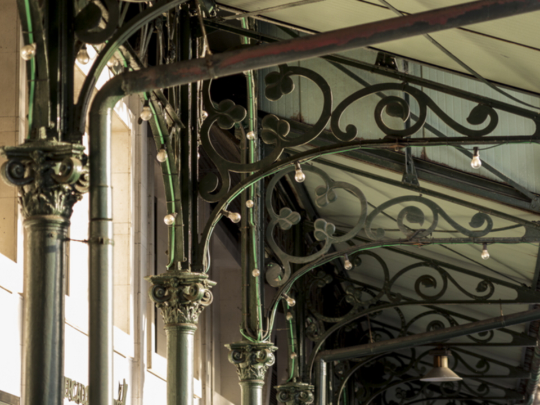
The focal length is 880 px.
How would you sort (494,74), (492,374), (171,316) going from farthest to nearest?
(492,374) > (494,74) > (171,316)

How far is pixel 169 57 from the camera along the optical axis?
659 centimetres

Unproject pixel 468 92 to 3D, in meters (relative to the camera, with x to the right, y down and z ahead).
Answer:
(1.67, -0.92, 7.37)

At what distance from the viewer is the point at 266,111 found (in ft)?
32.6

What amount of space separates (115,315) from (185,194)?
317 cm

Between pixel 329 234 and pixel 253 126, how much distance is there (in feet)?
4.86

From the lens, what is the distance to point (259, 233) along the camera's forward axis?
27.6ft

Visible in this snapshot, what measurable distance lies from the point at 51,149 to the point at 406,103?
3859 millimetres

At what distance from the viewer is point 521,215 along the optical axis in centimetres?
967

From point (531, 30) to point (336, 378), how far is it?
42.8ft

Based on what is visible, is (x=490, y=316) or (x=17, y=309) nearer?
(x=17, y=309)

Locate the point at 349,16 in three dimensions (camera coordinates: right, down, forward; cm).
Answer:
(67, -157, 739)

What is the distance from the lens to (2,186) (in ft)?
21.6

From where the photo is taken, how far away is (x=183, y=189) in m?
6.36

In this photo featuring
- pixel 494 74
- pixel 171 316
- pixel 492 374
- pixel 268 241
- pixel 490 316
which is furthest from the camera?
pixel 492 374

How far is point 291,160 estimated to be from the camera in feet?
21.4

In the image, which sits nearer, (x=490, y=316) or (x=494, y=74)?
(x=494, y=74)

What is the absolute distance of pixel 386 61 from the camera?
311 inches

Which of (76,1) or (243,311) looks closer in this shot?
(76,1)

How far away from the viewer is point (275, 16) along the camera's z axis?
7.75m

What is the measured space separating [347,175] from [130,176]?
2.71m

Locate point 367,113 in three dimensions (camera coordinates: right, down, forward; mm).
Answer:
(1047, -956, 9476)

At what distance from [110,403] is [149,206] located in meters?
6.69
